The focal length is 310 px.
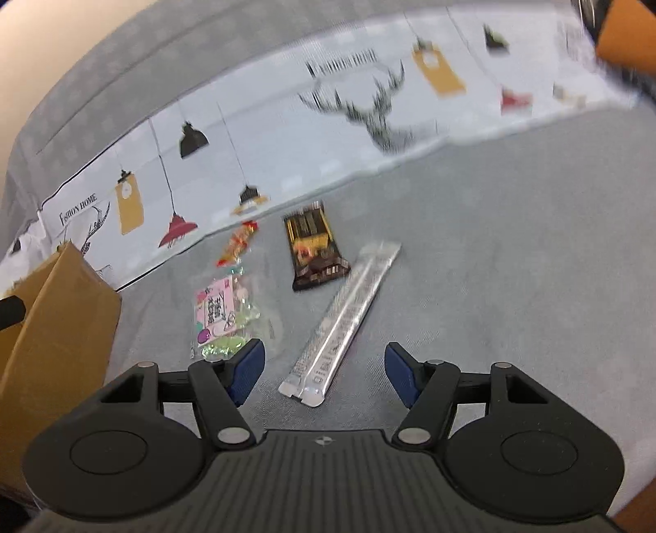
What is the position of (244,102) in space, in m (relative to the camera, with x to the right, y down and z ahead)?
(-0.146, -0.300, 0.440)

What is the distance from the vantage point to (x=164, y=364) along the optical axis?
0.890ft

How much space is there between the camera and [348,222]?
1.106 feet

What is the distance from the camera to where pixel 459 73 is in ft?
1.402

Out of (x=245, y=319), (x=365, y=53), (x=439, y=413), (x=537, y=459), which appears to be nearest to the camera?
(x=537, y=459)

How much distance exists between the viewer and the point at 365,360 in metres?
0.218

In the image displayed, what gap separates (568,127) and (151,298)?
2.334 feet

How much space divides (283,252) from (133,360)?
0.222m

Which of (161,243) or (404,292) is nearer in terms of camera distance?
(404,292)

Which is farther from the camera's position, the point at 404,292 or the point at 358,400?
the point at 404,292

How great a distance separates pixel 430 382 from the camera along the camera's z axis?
8.2 cm

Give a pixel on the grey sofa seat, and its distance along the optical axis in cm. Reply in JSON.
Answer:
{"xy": [512, 254], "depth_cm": 23.6}

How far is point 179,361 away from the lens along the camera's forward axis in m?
0.269

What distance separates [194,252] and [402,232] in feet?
0.907

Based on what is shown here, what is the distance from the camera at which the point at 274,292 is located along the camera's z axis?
0.296m

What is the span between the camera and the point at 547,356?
0.169m

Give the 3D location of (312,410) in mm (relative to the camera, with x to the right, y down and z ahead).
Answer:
(-12, 93, 202)

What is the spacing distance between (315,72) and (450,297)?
43.8 centimetres
